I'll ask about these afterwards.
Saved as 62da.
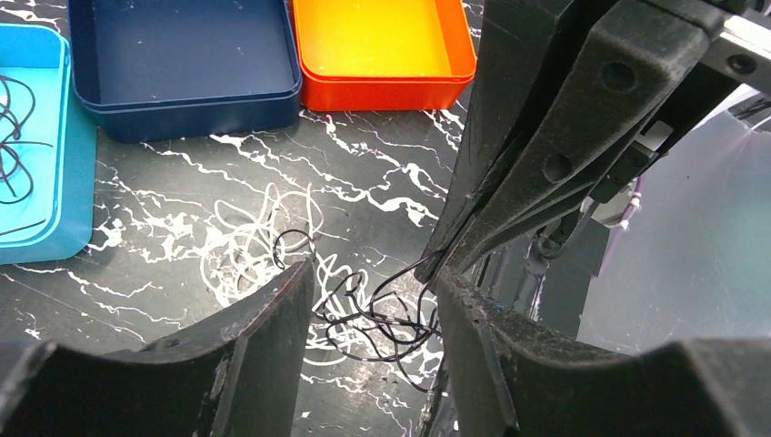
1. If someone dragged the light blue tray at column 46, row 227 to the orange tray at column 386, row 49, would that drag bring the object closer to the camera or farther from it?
farther
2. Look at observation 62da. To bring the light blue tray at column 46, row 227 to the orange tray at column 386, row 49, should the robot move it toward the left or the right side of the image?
right
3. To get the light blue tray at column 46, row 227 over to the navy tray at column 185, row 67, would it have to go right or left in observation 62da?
right
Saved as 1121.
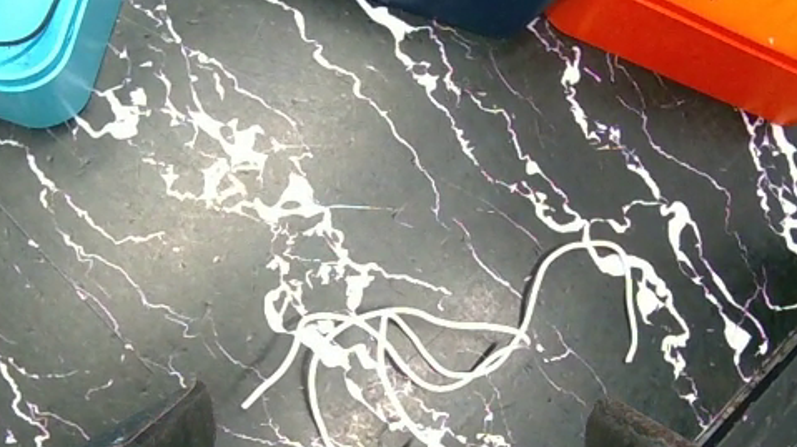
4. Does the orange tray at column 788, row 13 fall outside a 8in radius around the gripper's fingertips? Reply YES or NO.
YES
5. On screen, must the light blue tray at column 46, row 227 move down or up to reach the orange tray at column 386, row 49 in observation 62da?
up
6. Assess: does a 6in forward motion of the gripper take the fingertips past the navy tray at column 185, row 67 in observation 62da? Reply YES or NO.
NO
